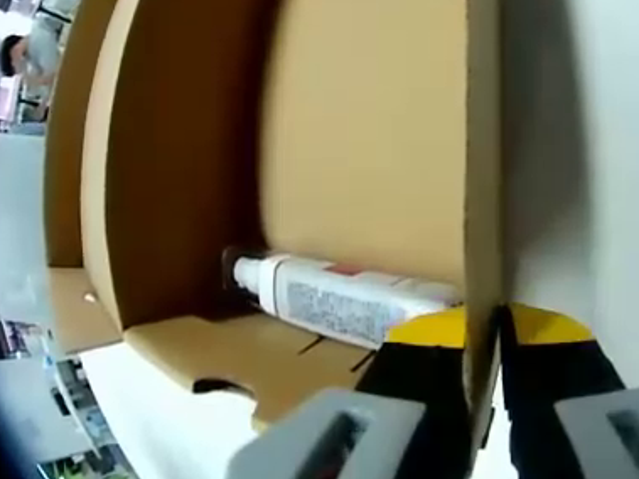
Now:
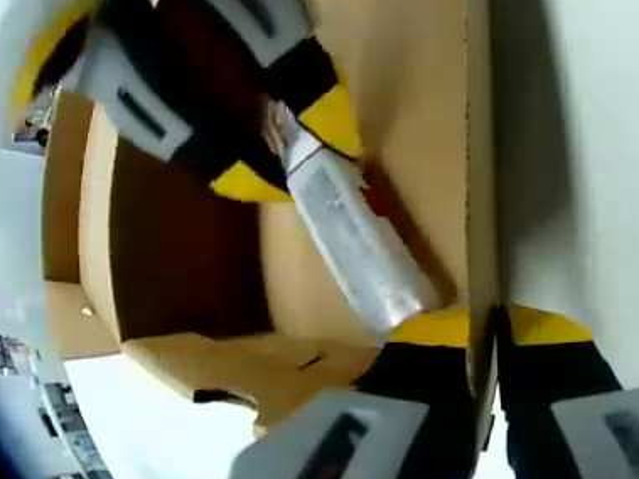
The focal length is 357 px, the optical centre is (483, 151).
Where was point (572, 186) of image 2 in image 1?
[583, 174]
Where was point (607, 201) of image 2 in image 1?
[620, 192]
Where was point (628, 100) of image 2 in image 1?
out of view
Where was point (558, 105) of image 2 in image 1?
[572, 85]
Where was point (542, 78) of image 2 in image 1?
[554, 54]
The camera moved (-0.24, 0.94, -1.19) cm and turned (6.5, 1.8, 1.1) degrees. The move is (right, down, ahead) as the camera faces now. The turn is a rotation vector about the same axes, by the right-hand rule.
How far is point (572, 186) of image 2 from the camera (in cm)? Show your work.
Same point in image 1: (583, 174)
Lens distortion: small
Without the rotation = (583, 174) rotated by (-6.5, -1.8, -1.1) degrees = (573, 213)
Parallax in y = 213 - 186 = 27 px
Pixels from centre = 213 - 151 = 62 px
Depth = (focal length * move down - pixels from centre * move ahead) / parallax = (357 * 0.94 - 62 * (-1.19)) / 27 = (335.58 - (-73.78)) / 27 = 409.36 / 27 = 15.2 cm
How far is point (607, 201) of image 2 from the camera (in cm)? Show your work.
Same point in image 1: (620, 192)
Lens distortion: too large to triangulate
Depth by eye ~ 15.1 cm
